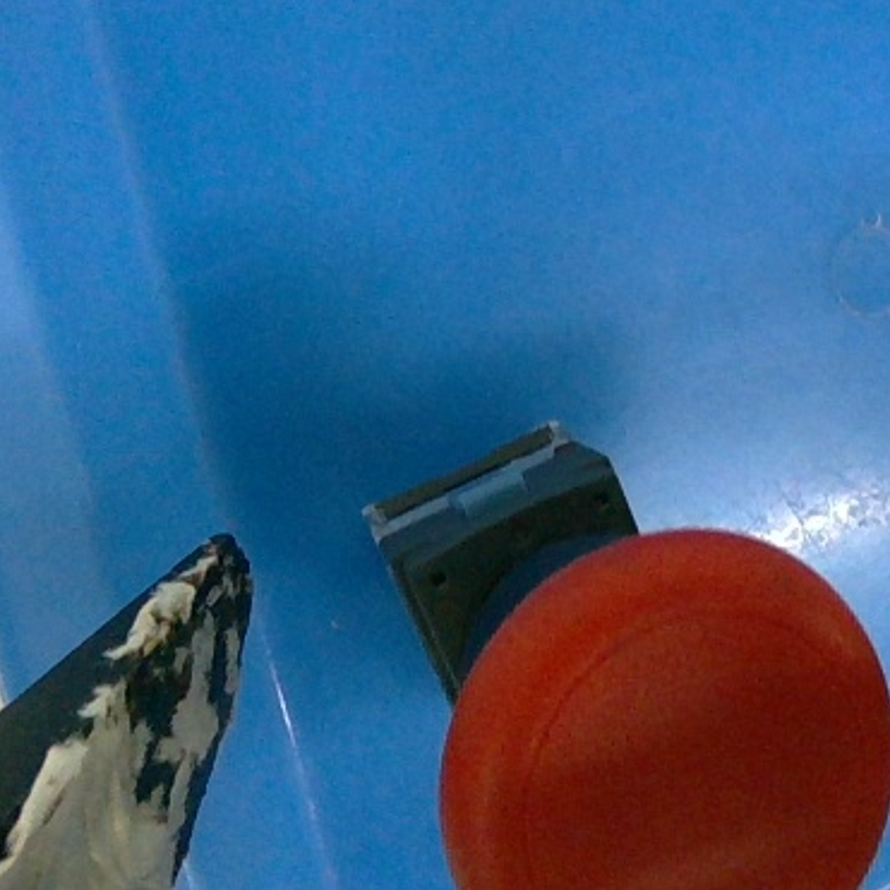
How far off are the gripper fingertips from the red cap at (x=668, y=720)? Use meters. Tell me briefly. About 0.025 meters.
